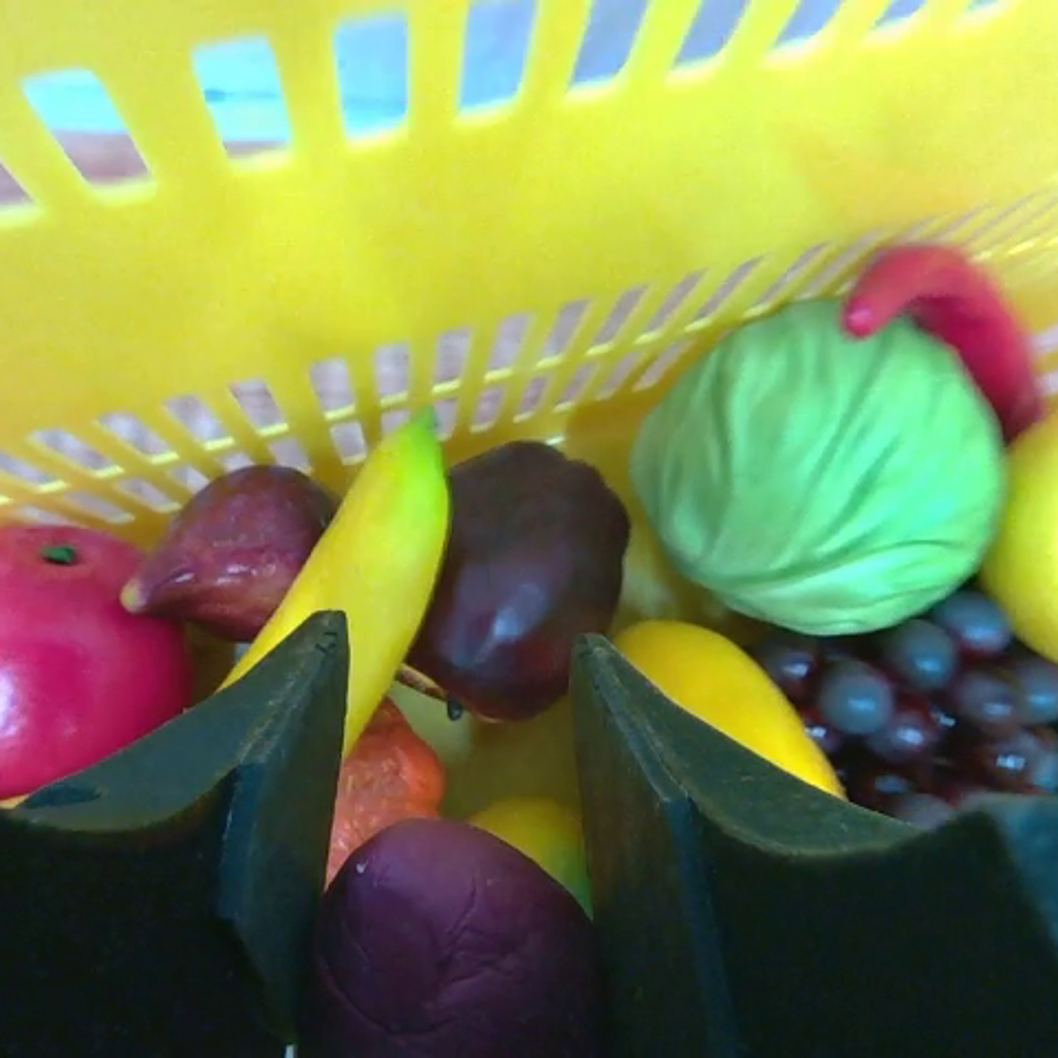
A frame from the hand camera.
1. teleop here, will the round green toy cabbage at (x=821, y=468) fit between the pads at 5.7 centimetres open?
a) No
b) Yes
a)
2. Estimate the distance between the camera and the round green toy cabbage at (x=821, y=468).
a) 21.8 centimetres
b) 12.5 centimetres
a)
